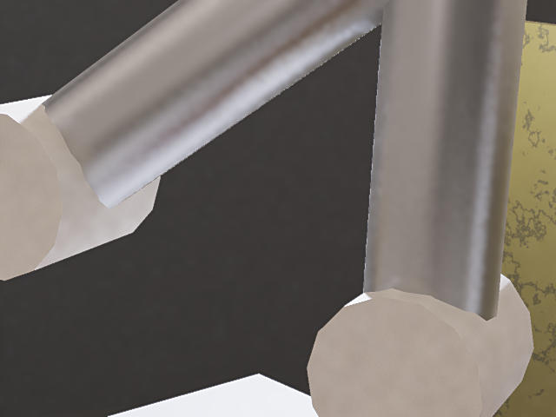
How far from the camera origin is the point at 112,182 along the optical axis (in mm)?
753

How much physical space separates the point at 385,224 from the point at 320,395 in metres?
0.104

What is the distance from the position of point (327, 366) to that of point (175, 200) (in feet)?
8.647

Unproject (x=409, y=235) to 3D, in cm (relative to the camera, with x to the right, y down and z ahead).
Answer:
(7.1, 1.5, 69.4)

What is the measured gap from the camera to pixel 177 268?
337.7cm

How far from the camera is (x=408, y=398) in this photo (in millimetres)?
694

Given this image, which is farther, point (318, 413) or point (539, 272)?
point (539, 272)

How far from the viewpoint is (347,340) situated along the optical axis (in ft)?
2.309

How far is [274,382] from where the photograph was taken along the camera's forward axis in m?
1.131

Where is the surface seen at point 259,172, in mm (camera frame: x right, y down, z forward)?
(-50, -96, 3402)

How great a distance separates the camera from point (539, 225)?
1261 mm

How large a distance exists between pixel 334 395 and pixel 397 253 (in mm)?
88

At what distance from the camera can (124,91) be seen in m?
0.728

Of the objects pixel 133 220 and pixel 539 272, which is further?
pixel 539 272

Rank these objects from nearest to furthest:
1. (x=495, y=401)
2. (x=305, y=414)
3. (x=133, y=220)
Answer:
1. (x=495, y=401)
2. (x=133, y=220)
3. (x=305, y=414)

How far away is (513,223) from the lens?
1.283 meters

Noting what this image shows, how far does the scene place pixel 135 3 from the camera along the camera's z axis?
3165 mm

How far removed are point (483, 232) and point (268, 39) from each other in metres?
0.157

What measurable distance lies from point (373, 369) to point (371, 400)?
0.018m

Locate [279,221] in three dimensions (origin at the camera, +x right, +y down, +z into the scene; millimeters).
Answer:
(4, 34, 3459)

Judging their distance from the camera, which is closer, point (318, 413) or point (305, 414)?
point (318, 413)

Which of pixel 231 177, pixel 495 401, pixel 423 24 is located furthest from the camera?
pixel 231 177

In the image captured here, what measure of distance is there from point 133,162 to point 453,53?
0.655ft
